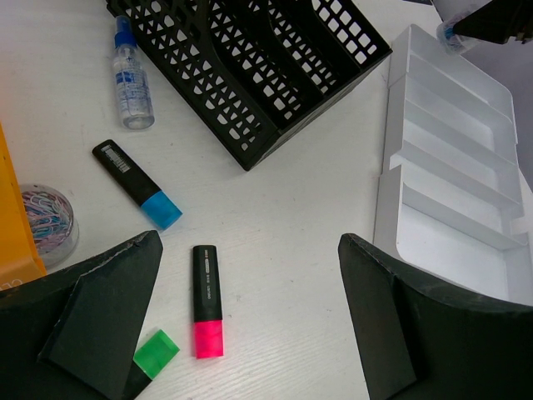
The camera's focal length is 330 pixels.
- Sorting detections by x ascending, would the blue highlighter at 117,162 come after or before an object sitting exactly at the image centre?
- before
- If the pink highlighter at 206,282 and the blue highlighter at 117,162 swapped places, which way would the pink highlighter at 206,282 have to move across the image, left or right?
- left
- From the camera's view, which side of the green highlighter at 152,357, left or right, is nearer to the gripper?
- right
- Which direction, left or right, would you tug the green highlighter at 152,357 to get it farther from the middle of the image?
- left
